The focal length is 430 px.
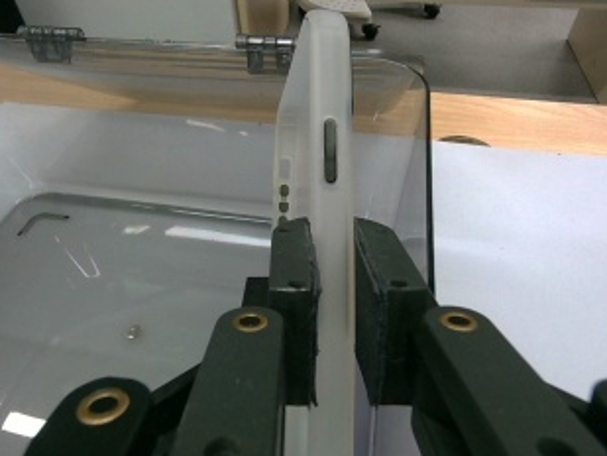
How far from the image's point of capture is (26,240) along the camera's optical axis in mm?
238

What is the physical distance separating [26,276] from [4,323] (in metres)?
0.03

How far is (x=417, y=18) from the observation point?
181.3 centimetres

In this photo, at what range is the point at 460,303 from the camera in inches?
8.08

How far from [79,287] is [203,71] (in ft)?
0.41

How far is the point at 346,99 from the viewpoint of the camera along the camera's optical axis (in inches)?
3.40

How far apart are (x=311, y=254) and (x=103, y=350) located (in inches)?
6.01

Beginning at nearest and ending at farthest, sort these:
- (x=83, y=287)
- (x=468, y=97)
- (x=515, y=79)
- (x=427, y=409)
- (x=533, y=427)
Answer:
(x=533, y=427) → (x=427, y=409) → (x=83, y=287) → (x=468, y=97) → (x=515, y=79)

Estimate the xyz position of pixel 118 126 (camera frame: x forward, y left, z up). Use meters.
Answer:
(0.310, 0.136, 0.075)

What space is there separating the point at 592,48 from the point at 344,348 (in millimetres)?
1808

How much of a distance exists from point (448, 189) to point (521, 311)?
0.09 m

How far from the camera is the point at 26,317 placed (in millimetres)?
204

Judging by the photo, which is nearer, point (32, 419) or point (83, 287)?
point (32, 419)

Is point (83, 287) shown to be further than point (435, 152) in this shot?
No

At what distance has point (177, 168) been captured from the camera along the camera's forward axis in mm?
277

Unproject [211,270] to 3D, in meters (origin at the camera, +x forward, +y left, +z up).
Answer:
(0.221, 0.048, -0.022)

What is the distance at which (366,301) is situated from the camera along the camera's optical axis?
0.268ft

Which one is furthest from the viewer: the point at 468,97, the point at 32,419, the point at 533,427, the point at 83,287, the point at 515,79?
the point at 515,79

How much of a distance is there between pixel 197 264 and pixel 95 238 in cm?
6.4

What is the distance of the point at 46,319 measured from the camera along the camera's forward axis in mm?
204

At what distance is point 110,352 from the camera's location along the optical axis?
7.53 inches

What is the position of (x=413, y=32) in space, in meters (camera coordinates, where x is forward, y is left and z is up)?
(1.734, -0.445, 0.793)

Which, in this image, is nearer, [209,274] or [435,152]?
[209,274]
